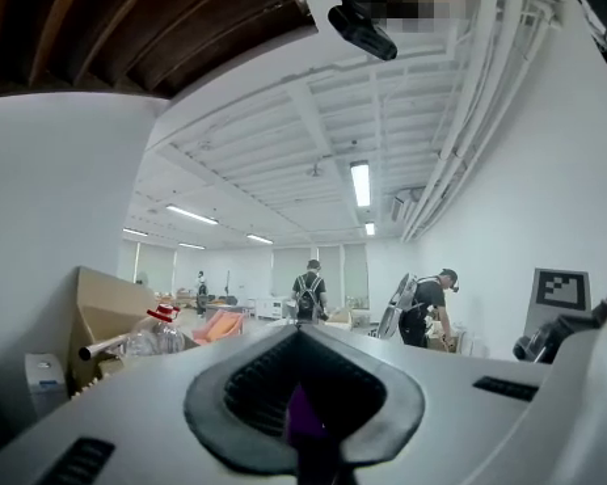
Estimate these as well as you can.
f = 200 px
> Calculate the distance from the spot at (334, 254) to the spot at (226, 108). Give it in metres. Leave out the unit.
4.12
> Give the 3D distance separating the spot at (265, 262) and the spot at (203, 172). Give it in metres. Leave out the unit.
2.91
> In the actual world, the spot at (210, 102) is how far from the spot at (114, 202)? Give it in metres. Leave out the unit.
0.95
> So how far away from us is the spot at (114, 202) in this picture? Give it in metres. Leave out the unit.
0.95
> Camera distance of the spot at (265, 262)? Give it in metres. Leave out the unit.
4.86
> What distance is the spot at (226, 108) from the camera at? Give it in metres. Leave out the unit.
1.19
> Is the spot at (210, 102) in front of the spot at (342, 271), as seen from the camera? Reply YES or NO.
YES
